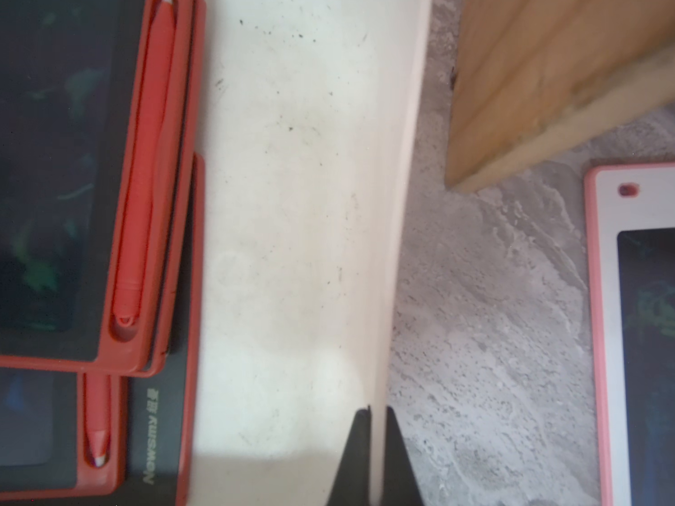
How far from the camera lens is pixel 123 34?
0.393 feet

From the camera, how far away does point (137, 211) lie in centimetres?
11.8

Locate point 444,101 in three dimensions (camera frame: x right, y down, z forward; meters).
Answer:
(0.051, -0.066, 0.137)

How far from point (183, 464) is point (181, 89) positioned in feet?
0.449

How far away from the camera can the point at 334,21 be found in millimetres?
131

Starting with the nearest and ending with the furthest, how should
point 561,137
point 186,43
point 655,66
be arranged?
1. point 655,66
2. point 561,137
3. point 186,43

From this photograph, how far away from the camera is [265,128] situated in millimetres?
135

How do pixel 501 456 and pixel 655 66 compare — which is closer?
pixel 655 66

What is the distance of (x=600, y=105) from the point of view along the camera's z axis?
5.3 cm

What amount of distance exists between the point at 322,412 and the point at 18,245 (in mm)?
124

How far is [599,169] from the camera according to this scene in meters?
0.130

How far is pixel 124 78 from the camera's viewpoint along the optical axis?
11.9cm

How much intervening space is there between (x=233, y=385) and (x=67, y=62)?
5.04 inches

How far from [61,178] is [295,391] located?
0.371 feet

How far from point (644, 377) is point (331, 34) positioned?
205 mm

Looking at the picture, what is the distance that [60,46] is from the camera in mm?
121

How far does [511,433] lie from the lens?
13.5 centimetres

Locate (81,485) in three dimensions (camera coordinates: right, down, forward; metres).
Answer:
(-0.096, 0.082, 0.126)

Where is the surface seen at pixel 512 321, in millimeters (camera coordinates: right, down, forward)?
(83, 30, 135)

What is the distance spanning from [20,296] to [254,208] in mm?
82

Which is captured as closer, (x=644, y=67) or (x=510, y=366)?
(x=644, y=67)

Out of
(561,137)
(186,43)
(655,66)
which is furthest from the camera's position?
(186,43)

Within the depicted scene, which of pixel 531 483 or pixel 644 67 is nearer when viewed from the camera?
pixel 644 67
